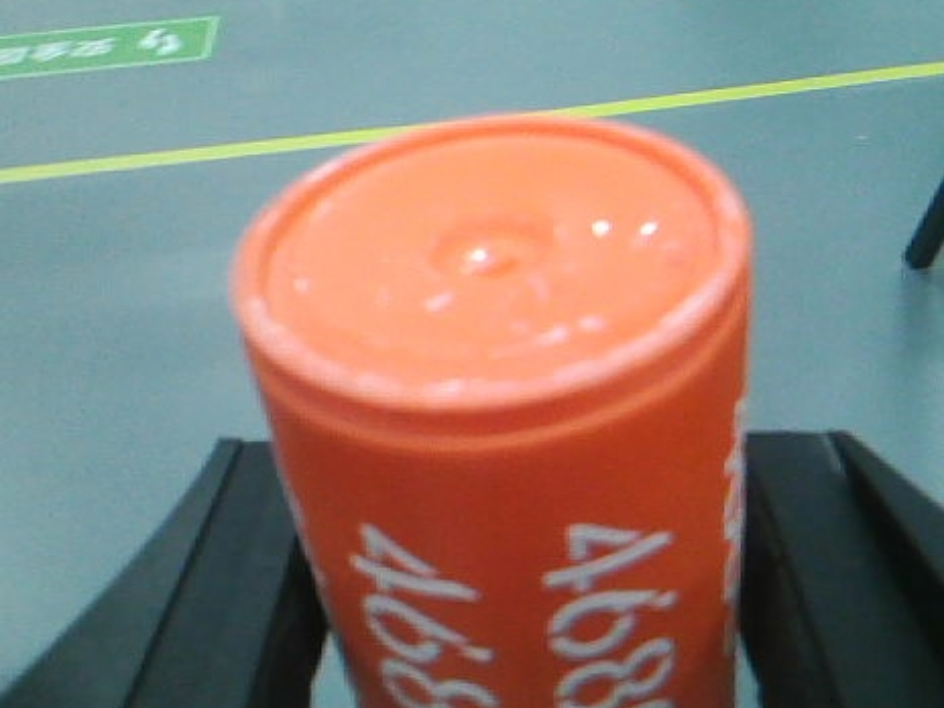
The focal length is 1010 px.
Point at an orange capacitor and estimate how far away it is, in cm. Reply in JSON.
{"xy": [511, 448], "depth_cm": 7.3}
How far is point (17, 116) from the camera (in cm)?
230.4
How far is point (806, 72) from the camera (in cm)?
230.7
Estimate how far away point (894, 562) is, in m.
0.089
